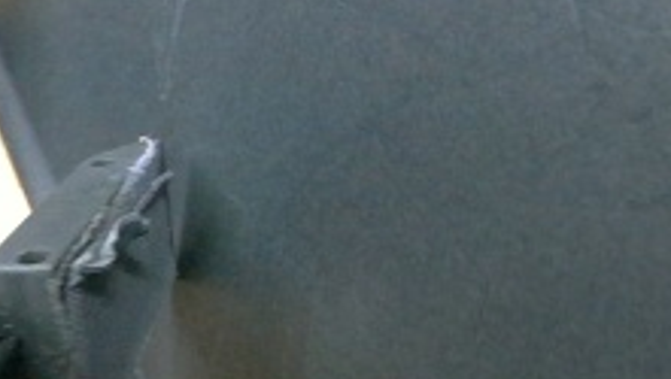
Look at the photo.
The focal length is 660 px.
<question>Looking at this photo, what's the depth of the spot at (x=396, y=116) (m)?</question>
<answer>0.099 m</answer>
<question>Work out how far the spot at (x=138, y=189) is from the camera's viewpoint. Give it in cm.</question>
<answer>9.3 cm</answer>
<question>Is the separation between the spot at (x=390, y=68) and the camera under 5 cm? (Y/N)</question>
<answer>N</answer>
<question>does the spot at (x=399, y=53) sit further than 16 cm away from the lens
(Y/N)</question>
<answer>N</answer>
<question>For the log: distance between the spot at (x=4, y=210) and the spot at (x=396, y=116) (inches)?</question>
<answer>5.5 in</answer>
